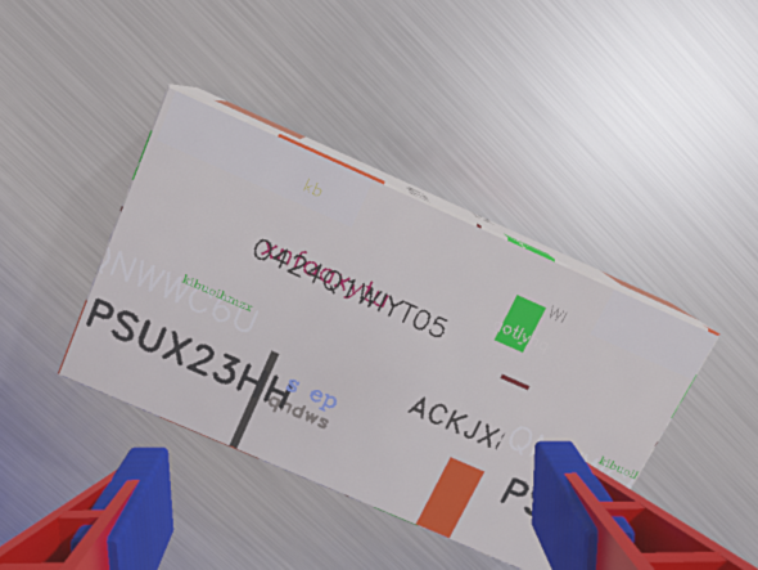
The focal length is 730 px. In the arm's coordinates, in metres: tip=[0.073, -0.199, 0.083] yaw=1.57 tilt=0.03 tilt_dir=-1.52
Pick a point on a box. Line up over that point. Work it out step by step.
Box: at (369, 330)
Where the gripper would land: (357, 361)
Gap right in the picture ~ 0.004 m
Gap up in the picture ~ 0.010 m
Picture right, in the arm's axes = (cos(yaw), sin(yaw)) = (cos(1.57), sin(1.57)) = (0.001, 1.000)
Picture up, in the arm's axes = (-sin(yaw), cos(yaw)) = (-1.000, 0.001)
Move = gap right * picture right + gap up * picture up = 0.004 * (0.001, 1.000) + 0.010 * (-1.000, 0.001) = (-0.010, 0.004) m
Goal = tip + move = (0.073, -0.199) + (-0.010, 0.004) = (0.063, -0.195) m
Distance to move = sqrt((-0.010)**2 + 0.004**2) = 0.011 m
Lined up to begin with (within 0.02 m)? 0.011 < 0.02, so yes
